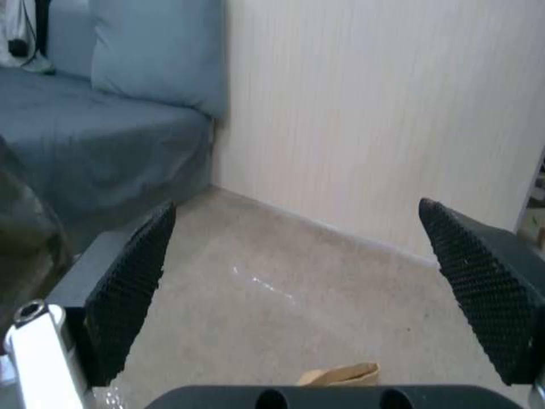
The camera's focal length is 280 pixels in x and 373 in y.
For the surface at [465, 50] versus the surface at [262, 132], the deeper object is the surface at [262, 132].
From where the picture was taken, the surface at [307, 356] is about 0.644 m away.
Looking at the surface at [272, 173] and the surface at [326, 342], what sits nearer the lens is the surface at [326, 342].
